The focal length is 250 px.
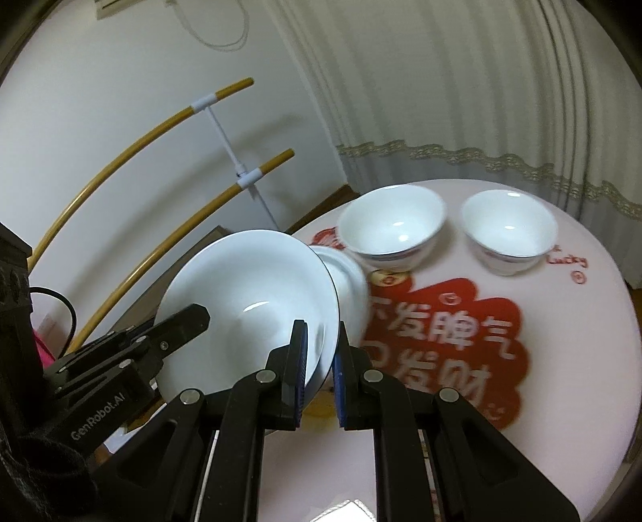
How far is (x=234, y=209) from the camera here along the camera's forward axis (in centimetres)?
148.1

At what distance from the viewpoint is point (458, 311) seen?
0.226 m

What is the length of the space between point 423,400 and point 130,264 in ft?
5.094

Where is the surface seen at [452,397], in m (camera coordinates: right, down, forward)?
(0.042, 0.042, 0.061)

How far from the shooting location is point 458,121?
2.804ft

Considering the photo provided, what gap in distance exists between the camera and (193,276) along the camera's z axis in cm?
15.7

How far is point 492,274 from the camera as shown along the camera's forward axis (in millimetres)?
234

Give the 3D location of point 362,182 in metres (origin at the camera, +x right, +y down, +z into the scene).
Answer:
(0.324, -0.582, 1.668)

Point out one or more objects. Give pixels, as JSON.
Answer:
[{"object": "round worktop", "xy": [562, 361]}]

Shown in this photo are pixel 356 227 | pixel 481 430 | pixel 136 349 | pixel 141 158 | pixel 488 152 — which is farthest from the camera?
pixel 141 158

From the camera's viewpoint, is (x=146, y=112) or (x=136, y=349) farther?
(x=146, y=112)

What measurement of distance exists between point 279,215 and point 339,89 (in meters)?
0.952

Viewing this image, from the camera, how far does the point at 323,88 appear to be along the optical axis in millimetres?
1220

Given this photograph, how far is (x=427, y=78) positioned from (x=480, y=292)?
1.076m

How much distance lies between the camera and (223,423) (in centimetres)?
5.3

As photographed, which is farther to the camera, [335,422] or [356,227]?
[356,227]

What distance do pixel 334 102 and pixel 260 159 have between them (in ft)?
1.944

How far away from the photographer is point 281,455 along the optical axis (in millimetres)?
186
